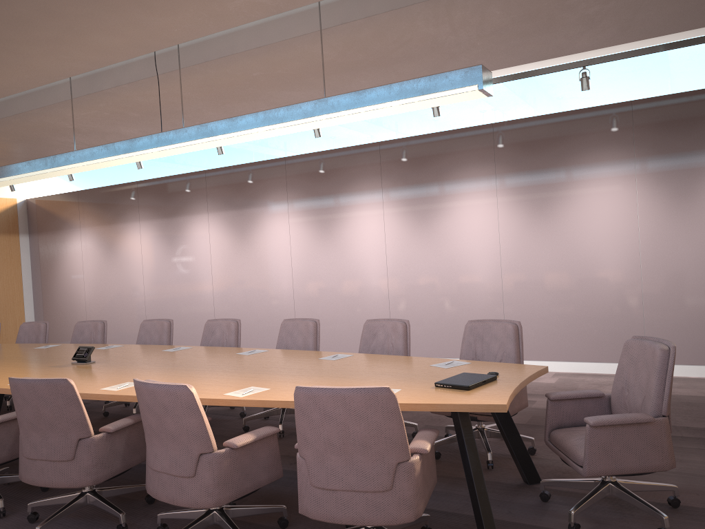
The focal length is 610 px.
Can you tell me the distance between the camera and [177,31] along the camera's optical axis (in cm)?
409

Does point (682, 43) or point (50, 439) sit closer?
point (50, 439)

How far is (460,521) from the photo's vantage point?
3.43 meters

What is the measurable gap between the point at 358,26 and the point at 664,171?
13.6ft

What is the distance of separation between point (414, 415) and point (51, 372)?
3146 millimetres

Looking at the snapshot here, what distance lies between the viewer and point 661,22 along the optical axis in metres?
4.49

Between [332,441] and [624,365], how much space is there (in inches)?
73.8

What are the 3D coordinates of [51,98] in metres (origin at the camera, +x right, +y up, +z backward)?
(-2.79, 1.54, -5.65)

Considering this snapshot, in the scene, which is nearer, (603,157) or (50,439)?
(50,439)

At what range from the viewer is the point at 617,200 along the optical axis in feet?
22.4

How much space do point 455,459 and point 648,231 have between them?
3811 millimetres

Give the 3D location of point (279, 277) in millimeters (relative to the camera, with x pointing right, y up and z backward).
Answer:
(-1097, -201, -9135)

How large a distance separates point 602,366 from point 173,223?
22.6 ft

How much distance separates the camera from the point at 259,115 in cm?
412

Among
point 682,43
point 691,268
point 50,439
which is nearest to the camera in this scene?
point 50,439

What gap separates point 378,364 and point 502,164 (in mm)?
4046

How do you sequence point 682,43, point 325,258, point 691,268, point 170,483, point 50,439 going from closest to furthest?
point 170,483 < point 50,439 < point 682,43 < point 691,268 < point 325,258

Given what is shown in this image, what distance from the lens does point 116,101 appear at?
569cm

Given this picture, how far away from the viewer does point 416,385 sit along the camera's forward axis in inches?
140

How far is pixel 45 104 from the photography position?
5701mm

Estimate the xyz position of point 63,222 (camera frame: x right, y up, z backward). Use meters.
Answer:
(-5.44, 0.78, -11.50)

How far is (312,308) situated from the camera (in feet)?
29.1

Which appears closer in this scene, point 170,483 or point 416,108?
point 170,483
